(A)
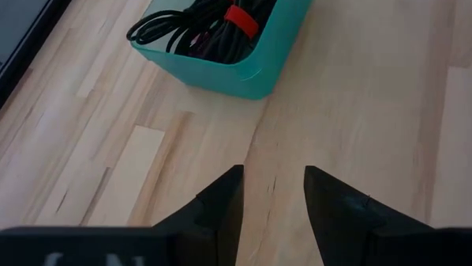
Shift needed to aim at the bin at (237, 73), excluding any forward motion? Before approaching the bin at (237, 73), the arm must first move 23 mm to the left and 33 mm up.
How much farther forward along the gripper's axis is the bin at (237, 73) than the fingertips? Along where the gripper points, the separation between its tips and the bin at (237, 73) is 98 mm.
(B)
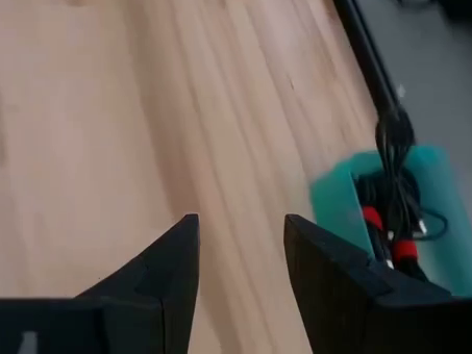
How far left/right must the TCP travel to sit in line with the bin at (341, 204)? The off-center distance of the bin at (341, 204) from the gripper centerline is 103 mm to the right.
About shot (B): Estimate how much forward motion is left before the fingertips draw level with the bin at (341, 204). The forward offset of the bin at (341, 204) from the gripper's fingertips along the approach axis is 183 mm.
